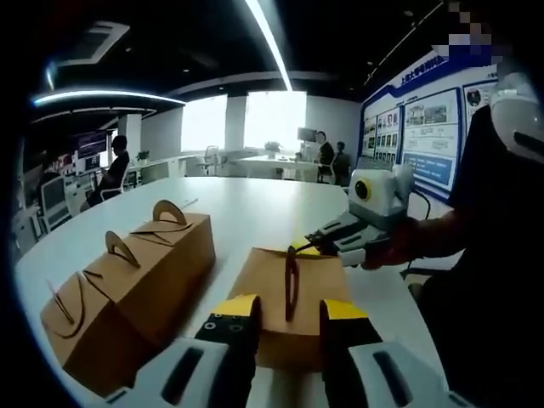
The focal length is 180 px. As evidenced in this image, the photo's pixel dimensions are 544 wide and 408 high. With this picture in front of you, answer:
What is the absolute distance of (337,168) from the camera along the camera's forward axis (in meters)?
3.196

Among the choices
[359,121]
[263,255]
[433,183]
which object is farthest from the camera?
[359,121]

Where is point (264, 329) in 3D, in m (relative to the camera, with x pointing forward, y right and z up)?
(0.097, -0.013, -0.069)

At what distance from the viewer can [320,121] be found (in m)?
3.776

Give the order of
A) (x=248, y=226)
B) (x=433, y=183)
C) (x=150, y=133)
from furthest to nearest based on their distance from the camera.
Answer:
(x=150, y=133), (x=433, y=183), (x=248, y=226)

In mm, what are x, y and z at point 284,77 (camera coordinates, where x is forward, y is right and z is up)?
(2673, -39, 2733)

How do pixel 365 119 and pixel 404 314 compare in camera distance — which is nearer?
pixel 404 314

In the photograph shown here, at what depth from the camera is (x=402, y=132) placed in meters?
1.740

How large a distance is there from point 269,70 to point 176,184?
3473 millimetres

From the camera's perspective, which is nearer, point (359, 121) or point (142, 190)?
point (142, 190)

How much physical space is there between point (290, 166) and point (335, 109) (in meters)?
2.477

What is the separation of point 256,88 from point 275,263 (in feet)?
15.612

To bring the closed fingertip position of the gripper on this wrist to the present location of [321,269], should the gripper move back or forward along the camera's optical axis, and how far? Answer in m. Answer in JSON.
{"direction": "forward", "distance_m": 0.031}

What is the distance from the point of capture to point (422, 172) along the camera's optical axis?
1.410 metres

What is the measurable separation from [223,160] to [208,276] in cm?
450.3

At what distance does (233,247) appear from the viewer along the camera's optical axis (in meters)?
0.332

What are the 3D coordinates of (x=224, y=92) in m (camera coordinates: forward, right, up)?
(3.624, -1.606, 3.323)

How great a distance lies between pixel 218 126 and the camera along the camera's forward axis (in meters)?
4.015

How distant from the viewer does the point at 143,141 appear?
4090mm

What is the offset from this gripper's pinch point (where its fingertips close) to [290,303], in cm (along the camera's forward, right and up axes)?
(-0.8, 0.5, -0.8)

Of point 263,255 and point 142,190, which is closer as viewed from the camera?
point 263,255

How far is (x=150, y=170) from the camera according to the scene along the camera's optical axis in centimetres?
307.8

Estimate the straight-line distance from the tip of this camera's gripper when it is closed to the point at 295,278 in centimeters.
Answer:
2.1

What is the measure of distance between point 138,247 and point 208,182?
790mm

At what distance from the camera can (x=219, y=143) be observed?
4.166 meters

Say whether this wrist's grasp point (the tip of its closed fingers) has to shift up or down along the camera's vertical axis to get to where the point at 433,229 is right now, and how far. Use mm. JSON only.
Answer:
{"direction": "up", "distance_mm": 36}

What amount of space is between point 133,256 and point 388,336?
297 mm
